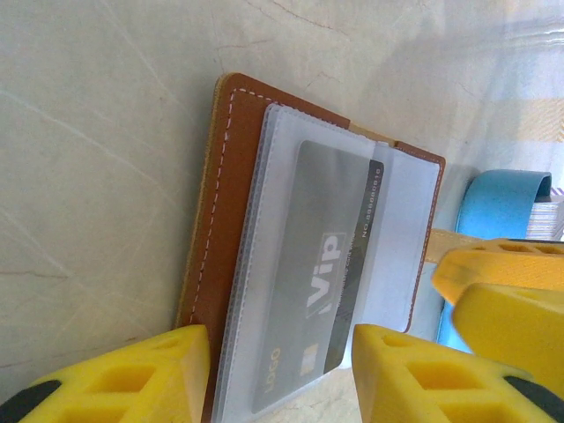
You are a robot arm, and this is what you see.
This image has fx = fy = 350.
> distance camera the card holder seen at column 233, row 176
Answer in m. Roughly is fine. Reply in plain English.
The depth of the card holder seen at column 233, row 176 is 0.09 m.
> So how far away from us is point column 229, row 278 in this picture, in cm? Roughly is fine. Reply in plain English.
In camera coordinates, point column 229, row 278 has a depth of 9 cm.
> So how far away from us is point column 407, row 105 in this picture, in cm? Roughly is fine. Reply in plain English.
Point column 407, row 105 sits 16 cm from the camera.
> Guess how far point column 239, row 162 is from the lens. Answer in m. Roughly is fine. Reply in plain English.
From the lens, point column 239, row 162 is about 0.09 m away.
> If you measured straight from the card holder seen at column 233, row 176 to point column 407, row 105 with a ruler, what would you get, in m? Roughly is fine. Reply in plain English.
The card holder seen at column 233, row 176 and point column 407, row 105 are 0.11 m apart.
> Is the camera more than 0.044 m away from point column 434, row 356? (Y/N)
Y
